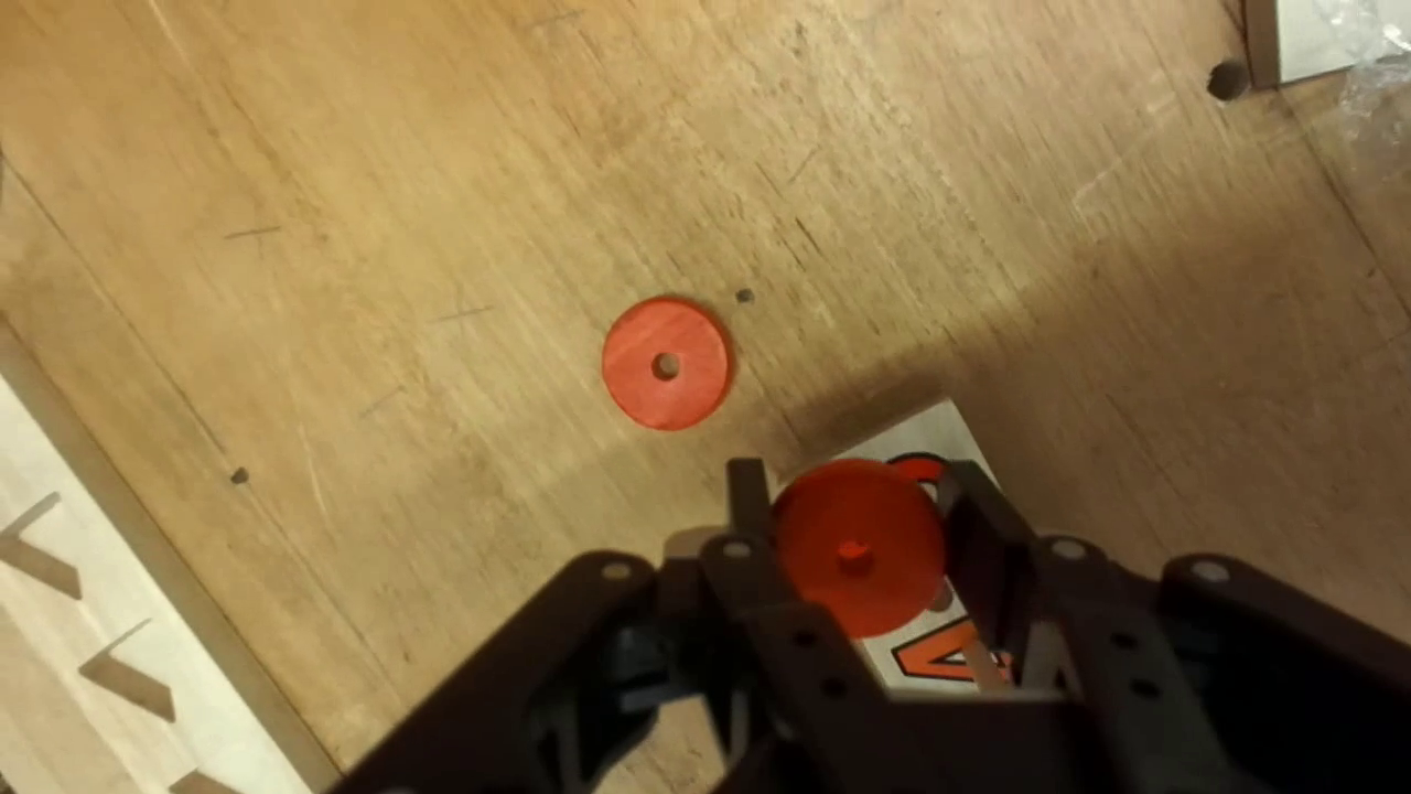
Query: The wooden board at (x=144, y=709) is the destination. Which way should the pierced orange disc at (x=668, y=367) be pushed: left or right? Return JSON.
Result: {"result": "left"}
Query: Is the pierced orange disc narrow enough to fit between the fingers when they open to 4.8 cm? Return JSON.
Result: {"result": true}
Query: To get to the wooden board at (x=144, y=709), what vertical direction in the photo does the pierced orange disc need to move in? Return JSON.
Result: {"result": "down"}
